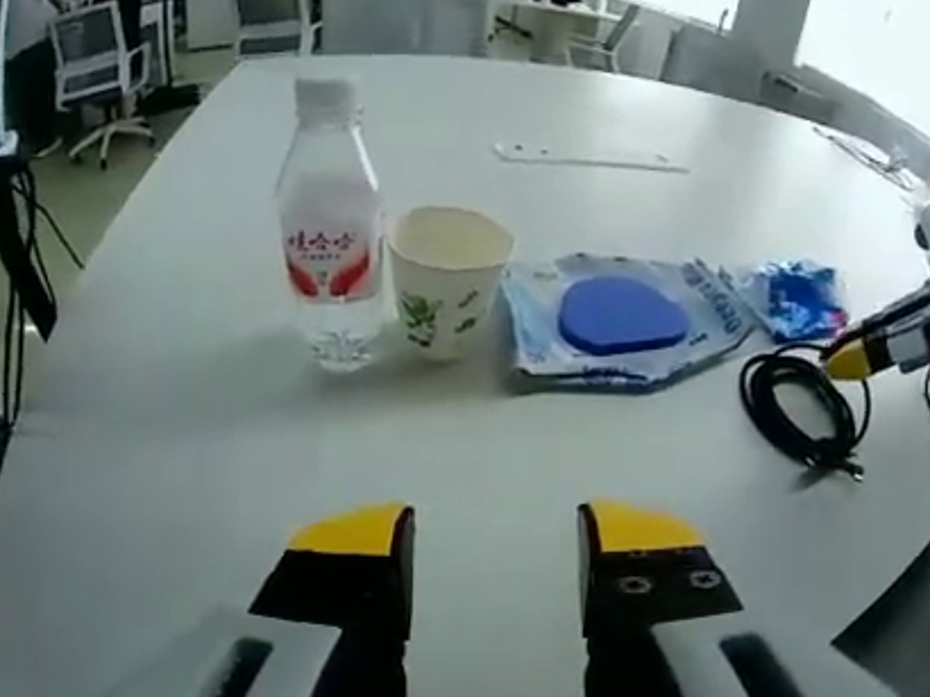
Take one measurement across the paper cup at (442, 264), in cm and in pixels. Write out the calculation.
Real span ≈ 9.1 cm
Edge pixels: (413, 347), (462, 210)
Span in pixels = √((462 - 413)² + (347 - 210)²) = 145 px
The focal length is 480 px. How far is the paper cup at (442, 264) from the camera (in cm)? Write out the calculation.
Depth = focal length × real span / span in pixels = 480 × 9.1 / 145 = 30.1 cm
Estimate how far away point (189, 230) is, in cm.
37.6
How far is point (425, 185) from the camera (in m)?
0.490
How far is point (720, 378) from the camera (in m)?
0.329
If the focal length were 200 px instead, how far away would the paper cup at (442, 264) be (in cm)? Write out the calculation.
Depth = focal length × real span / span in pixels = 200 × 9.1 / 145 = 12.6 cm
